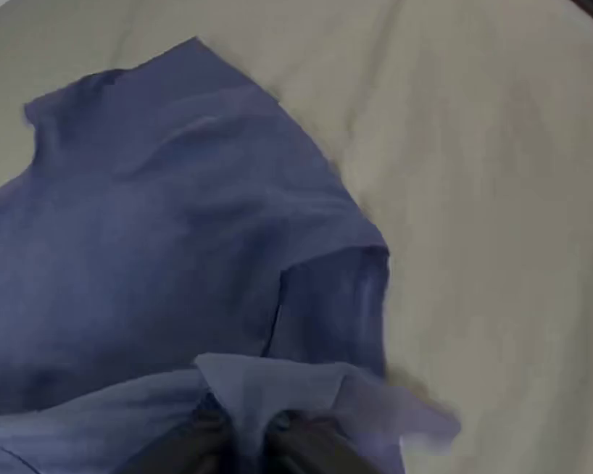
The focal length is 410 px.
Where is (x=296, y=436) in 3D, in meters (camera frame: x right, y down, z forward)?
(0.001, 0.043, 0.082)

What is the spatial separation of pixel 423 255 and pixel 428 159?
0.197ft

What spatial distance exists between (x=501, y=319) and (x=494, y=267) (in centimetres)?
2.7

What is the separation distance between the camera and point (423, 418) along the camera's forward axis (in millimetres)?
178

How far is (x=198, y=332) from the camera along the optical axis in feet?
0.722

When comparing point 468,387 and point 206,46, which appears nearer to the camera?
point 468,387

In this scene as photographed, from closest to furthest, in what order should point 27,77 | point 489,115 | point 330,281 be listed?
1. point 330,281
2. point 489,115
3. point 27,77

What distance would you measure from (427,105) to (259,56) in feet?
0.461

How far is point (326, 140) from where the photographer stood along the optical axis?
257 millimetres

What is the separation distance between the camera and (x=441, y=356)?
189mm

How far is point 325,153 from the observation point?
0.253 metres

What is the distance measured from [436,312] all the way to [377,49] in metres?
0.193

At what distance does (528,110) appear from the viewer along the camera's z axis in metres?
0.232

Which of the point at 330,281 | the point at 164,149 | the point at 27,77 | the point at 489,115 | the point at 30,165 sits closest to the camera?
the point at 330,281

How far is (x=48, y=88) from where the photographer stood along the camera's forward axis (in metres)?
0.381

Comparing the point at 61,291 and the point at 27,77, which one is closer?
the point at 61,291

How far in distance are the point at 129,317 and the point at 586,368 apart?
0.838 feet

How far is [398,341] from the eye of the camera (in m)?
0.197

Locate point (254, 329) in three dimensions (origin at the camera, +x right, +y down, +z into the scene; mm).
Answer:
(-22, 49, 214)

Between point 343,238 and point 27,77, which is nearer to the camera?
point 343,238

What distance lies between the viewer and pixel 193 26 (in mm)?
352

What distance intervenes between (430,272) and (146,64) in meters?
0.295

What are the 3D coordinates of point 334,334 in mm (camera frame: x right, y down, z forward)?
(20, 48, 202)
